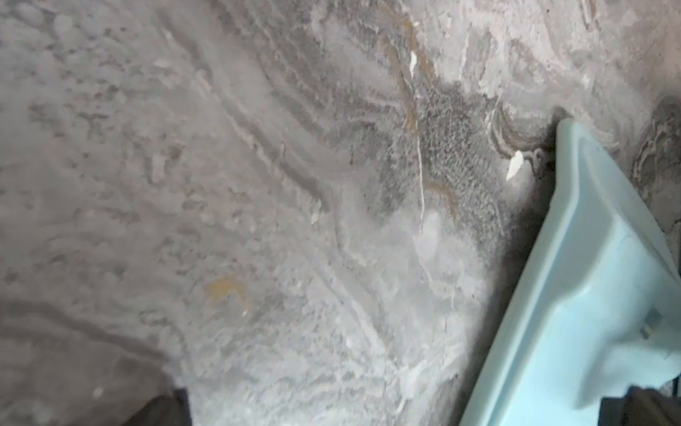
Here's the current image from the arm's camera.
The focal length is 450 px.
Query: Tell me if the surface at (112, 403) is farther away than the surface at (478, 53).
A) No
B) Yes
Result: A
Query: What depth does the camera see the surface at (22, 248) at?
A) 42.2cm
B) 19.8cm
C) 9.3cm
D) 4.4cm
Result: C
Query: Judging by depth only, is the surface at (668, 180) nearer to the viewer than the surface at (537, 110)?
A) Yes
B) No
Result: B
